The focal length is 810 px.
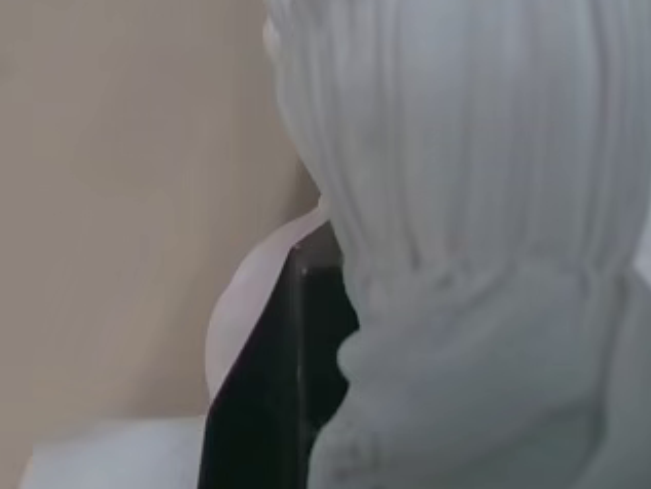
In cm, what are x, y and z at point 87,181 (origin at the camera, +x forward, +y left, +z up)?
(25.1, 7.5, 2.0)

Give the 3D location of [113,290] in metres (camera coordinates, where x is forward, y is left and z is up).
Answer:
(0.228, 0.060, -0.013)

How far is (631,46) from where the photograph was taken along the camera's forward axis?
0.249 feet

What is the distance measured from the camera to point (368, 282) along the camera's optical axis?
80 millimetres

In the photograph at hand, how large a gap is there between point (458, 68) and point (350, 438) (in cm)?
3.5

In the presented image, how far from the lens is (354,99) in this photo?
0.260 feet

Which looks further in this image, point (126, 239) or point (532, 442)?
point (126, 239)

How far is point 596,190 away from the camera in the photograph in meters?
0.074

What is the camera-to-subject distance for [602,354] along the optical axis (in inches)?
2.68

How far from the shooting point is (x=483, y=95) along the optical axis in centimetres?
7.3

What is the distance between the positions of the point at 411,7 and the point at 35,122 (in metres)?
0.223

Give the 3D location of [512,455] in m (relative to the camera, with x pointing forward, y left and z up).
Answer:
(0.067, -0.015, -0.017)

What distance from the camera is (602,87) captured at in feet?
0.245

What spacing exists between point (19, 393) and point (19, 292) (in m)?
0.031

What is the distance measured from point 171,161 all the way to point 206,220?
0.027m

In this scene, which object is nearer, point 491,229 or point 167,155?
point 491,229

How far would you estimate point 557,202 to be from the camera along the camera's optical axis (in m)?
0.073

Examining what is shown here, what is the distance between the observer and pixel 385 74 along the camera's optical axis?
7.6 centimetres

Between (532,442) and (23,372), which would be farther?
(23,372)

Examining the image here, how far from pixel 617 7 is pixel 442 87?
0.018 m

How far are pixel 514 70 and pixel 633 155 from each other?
1.5cm
